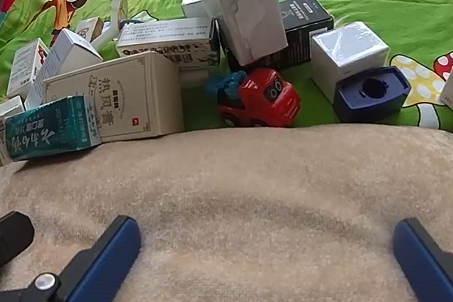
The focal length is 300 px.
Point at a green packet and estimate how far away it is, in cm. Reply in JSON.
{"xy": [61, 125], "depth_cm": 14.4}
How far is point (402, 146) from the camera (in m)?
0.142
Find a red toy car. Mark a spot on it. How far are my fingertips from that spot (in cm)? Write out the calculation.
Where the fingertips would meet: at (269, 213), depth ≈ 12.9 cm
Red toy car: at (268, 100), depth ≈ 18.2 cm
Ahead = object depth − fingertip depth = 18.2 − 12.9 = 5.3 cm
Right of the fingertips ≈ 0.0 cm
Down from the fingertips ≈ -5.4 cm
Distance = √(ahead² + right² + down²) = √(5.3² + 0.0² + (-5.4)²) = 7.6 cm
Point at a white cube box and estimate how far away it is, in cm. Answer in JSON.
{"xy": [342, 52], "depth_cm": 18.8}
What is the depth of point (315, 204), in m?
0.110
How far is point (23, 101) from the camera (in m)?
0.227
